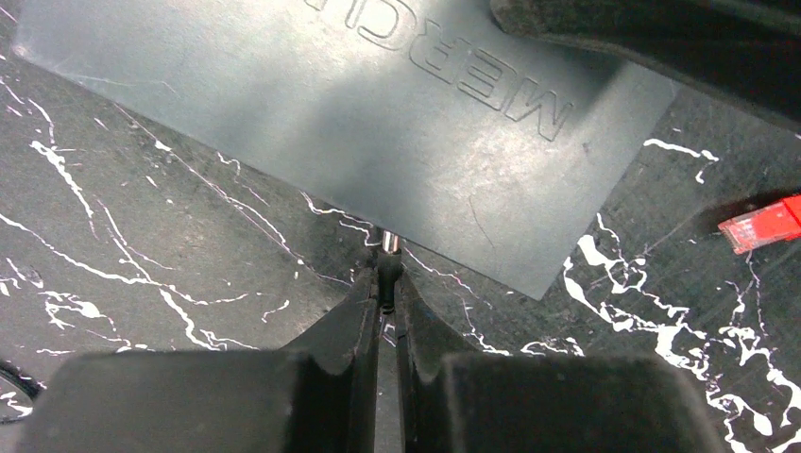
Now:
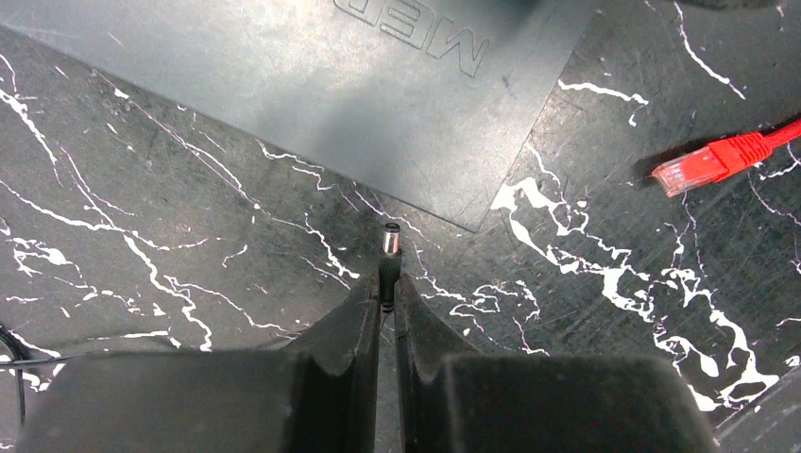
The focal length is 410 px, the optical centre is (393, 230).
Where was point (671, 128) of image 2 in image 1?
[740, 185]
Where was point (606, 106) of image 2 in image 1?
[673, 162]
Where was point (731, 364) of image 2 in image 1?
[786, 423]
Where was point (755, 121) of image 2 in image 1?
out of view
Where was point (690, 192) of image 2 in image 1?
[755, 251]
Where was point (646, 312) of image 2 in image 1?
[700, 370]
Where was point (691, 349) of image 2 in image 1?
[745, 408]
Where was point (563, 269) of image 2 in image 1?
[616, 327]
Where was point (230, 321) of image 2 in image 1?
hidden
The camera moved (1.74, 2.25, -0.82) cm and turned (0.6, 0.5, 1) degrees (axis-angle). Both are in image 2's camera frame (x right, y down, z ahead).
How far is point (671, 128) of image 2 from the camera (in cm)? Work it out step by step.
Same point in image 1: (740, 185)
Lens distortion: small
With the camera's turn undone = (740, 185) rotated by (-0.6, -0.5, -1) degrees = (733, 184)
Disparity in x = 733 − 671 = 62 px
Pixels from centre = 733 − 393 = 340 px
Depth = (focal length × move right − pixels from centre × move ahead) ÷ disparity = (410 × 1.74 − 340 × (-0.82)) ÷ 62 = (713.4 − (-278.8)) ÷ 62 = 992.2 ÷ 62 = 16.0 cm
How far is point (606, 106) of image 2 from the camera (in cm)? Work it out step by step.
Same point in image 1: (673, 162)
Lens distortion: small
With the camera's turn undone = (673, 162) rotated by (-0.6, -0.5, -1) degrees = (666, 162)
Disparity in x = 666 − 606 = 60 px
Pixels from centre = 666 − 393 = 273 px
Depth = (focal length × move right − pixels from centre × move ahead) ÷ disparity = (410 × 1.74 − 273 × (-0.82)) ÷ 60 = (713.4 − (-223.86)) ÷ 60 = 937.26 ÷ 60 = 15.6 cm
